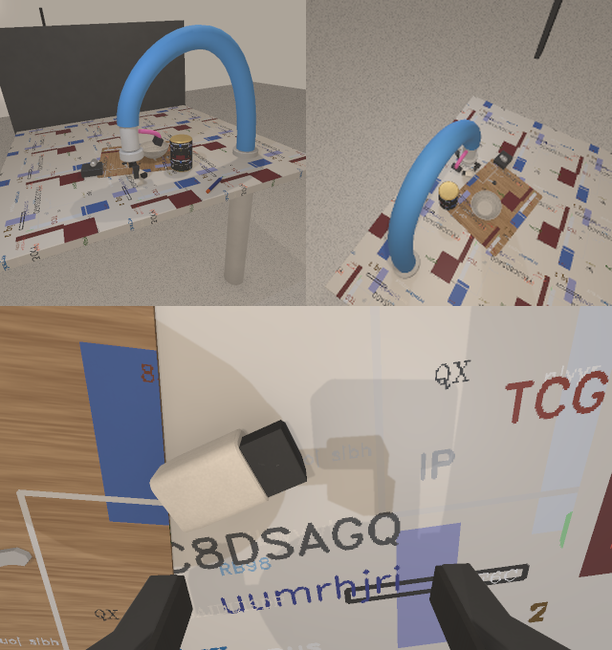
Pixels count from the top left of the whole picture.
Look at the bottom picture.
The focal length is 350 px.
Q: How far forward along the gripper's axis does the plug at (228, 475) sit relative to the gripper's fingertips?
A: About 1.5 cm along the axis.
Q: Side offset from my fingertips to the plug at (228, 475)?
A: Close to 2.4 cm to the left.
